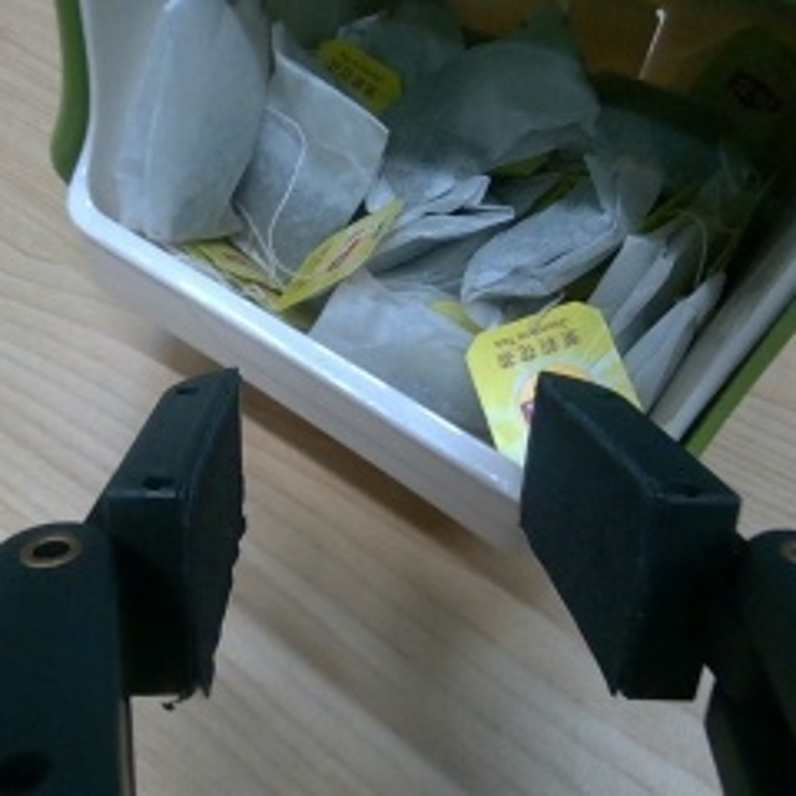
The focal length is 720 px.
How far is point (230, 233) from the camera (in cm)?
18.2
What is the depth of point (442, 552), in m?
0.180
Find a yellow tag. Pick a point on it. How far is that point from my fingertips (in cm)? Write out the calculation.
Where the fingertips would meet: pixel (370, 439), depth: about 11.2 cm
Yellow tag: pixel (555, 339), depth: about 14.4 cm
Forward = object depth - fingertip depth = 14.4 - 11.2 = 3.2 cm
Right of the fingertips: about 4.0 cm
Down from the fingertips: about -1.8 cm
Straight-line distance = sqrt(forward^2 + right^2 + down^2) = sqrt(3.2^2 + 4.0^2 + (-1.8)^2) = 5.4 cm
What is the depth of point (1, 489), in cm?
18.5
